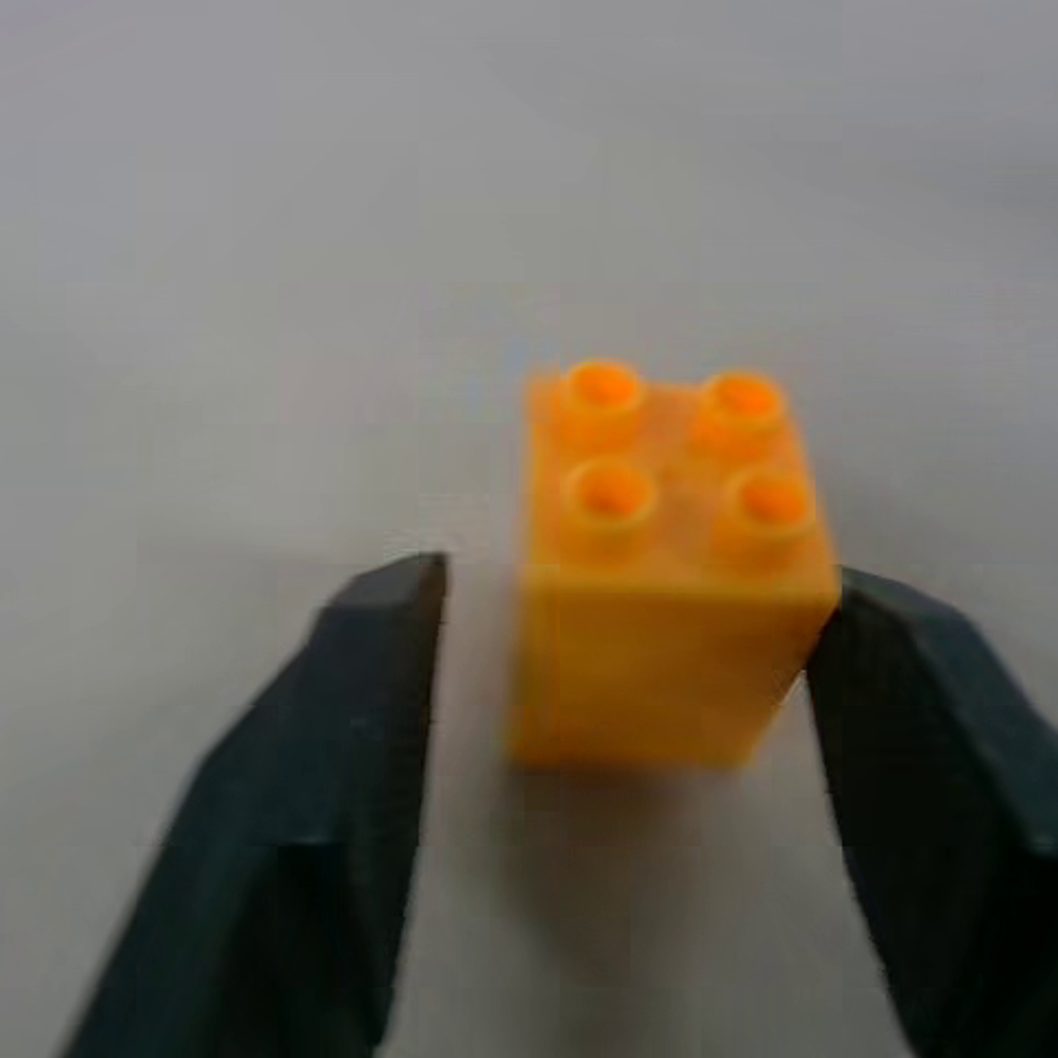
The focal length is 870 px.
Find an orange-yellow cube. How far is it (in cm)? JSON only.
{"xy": [679, 574], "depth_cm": 8.2}
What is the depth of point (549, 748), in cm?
9.8
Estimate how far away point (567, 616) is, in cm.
8.2
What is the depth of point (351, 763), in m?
0.064
